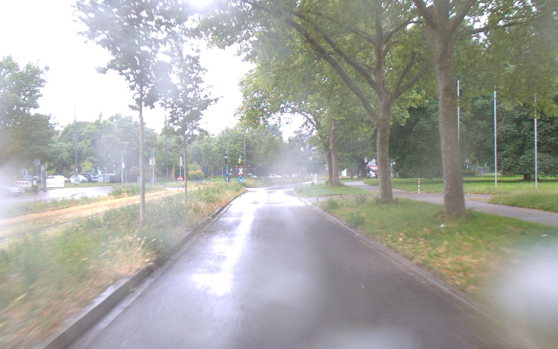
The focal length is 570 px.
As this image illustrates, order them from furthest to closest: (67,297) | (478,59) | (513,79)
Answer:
(478,59) > (513,79) > (67,297)

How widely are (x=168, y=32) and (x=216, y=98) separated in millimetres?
7935

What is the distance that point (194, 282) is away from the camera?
806 centimetres

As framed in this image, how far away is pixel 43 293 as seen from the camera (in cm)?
612

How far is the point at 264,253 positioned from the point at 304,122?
42.0m

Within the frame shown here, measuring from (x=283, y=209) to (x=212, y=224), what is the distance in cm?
825

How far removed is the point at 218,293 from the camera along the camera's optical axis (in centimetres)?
735

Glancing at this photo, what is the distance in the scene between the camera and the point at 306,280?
27.4 ft

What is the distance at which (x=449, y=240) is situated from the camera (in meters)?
11.7

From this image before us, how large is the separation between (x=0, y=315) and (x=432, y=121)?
47.8m

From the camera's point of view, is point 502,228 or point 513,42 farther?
point 513,42

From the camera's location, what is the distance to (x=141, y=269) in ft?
27.7

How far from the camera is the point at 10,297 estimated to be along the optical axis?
19.2 ft

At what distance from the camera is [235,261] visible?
9.94 m

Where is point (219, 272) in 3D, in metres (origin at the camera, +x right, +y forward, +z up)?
(-0.93, 8.81, -1.45)

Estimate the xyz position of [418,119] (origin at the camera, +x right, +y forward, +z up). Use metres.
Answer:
(12.41, 50.84, 4.64)

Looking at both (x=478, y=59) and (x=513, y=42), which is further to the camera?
(x=478, y=59)

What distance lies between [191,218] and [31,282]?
896 cm

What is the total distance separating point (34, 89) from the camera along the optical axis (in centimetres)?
5029

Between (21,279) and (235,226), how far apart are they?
10.8 meters

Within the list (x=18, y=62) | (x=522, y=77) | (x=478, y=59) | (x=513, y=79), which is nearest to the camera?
(x=522, y=77)

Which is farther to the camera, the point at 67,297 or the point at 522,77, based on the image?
the point at 522,77

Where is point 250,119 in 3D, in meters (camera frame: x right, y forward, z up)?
(-2.72, 54.16, 4.94)
